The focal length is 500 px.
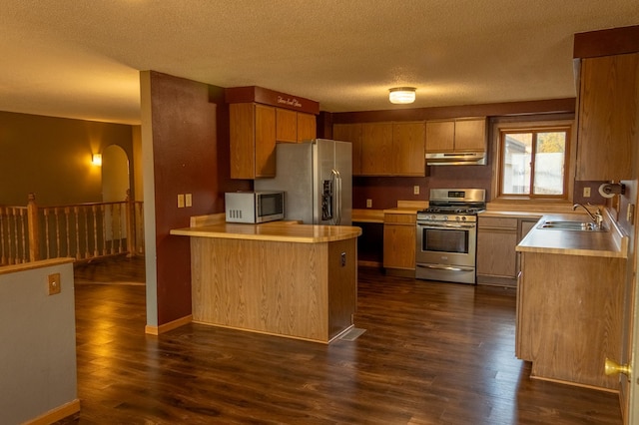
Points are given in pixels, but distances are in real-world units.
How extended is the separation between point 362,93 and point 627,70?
280cm

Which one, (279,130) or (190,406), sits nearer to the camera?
(190,406)

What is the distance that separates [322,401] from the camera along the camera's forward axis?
297cm

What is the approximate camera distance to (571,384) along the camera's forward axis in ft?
10.5

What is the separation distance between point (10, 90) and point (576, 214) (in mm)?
6465

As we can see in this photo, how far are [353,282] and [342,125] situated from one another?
3.33m

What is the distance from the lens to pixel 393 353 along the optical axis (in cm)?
375

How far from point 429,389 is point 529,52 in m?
2.45

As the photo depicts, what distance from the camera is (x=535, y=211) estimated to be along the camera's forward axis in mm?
6262

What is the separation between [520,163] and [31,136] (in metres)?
7.10

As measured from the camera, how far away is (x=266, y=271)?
4.26 meters

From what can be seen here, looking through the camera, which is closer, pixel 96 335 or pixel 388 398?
pixel 388 398

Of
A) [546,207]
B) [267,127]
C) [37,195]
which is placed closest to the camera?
[267,127]

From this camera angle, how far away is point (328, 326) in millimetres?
4008

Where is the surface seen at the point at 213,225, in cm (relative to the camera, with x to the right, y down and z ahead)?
(-101, 13, 478)

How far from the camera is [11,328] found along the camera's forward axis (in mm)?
2473

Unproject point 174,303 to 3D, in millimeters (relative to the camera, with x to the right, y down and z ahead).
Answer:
(-1294, 814, 4477)

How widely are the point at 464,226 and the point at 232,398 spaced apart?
13.1ft

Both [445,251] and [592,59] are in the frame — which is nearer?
[592,59]

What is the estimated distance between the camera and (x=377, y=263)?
7.20 m

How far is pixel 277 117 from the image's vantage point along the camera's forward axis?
5305 mm

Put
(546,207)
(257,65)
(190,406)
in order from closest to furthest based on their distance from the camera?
(190,406)
(257,65)
(546,207)

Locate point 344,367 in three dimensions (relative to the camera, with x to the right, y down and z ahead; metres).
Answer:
(0.18, 1.08, 3.49)
